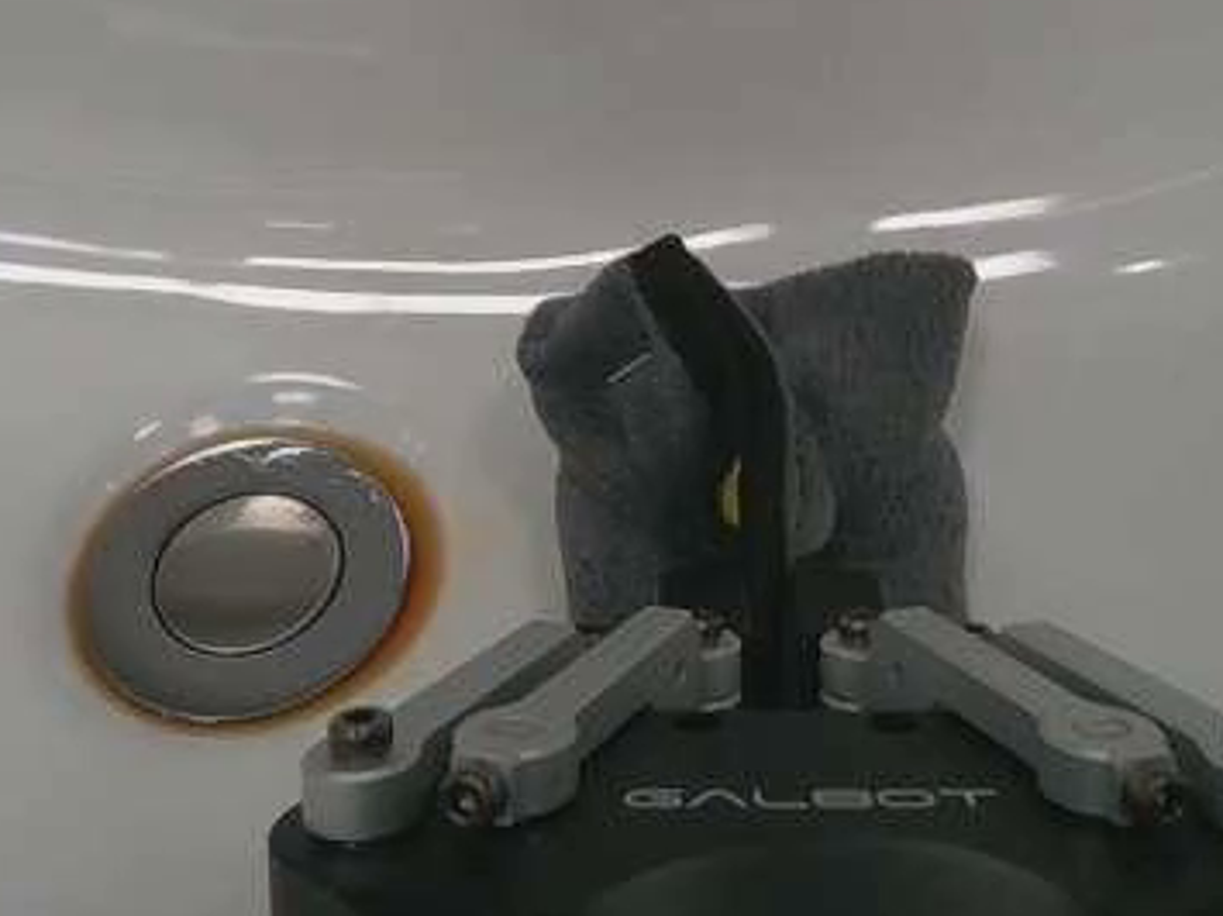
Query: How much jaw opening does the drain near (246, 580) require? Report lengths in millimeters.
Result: Around 60 millimeters.
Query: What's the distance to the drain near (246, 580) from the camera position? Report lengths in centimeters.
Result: Around 25.0 centimeters.
